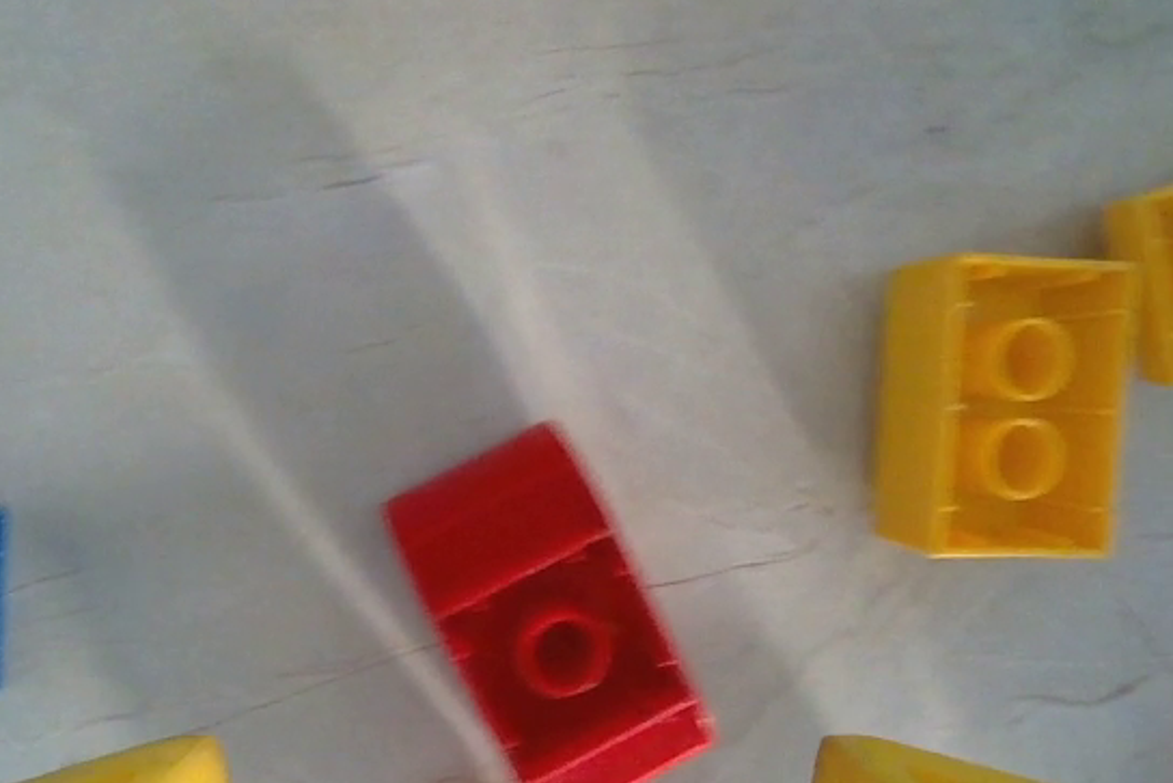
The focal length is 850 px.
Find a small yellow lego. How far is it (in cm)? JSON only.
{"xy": [1161, 231], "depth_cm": 13.6}
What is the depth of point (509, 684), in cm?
13.0
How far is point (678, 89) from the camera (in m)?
0.145
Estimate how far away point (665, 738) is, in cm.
13.5
